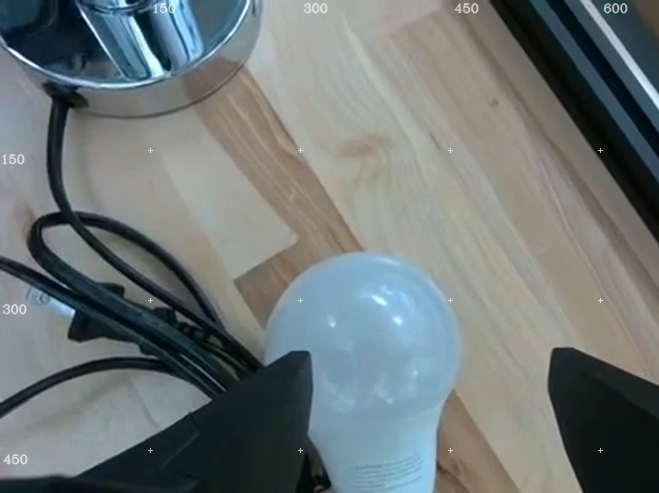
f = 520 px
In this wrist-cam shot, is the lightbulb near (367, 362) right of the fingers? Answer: No.
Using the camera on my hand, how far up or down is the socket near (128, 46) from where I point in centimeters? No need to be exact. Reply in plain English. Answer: In the gripper frame, the vertical correction needed to align with the socket near (128, 46) is 7 cm up.
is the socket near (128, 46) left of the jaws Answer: Yes.
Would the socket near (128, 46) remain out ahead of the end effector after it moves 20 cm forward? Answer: No.
